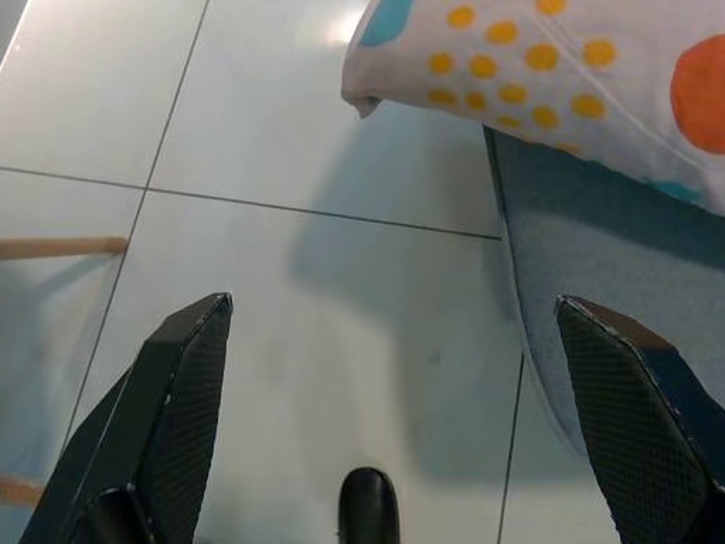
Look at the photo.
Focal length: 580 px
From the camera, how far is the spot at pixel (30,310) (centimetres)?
Around 85.5 cm.
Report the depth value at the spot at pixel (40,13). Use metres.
Around 0.970 m.
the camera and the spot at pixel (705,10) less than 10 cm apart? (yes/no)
No.
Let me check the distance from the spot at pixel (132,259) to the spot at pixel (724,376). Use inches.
Around 29.3 in.
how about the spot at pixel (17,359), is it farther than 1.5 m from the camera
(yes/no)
No.
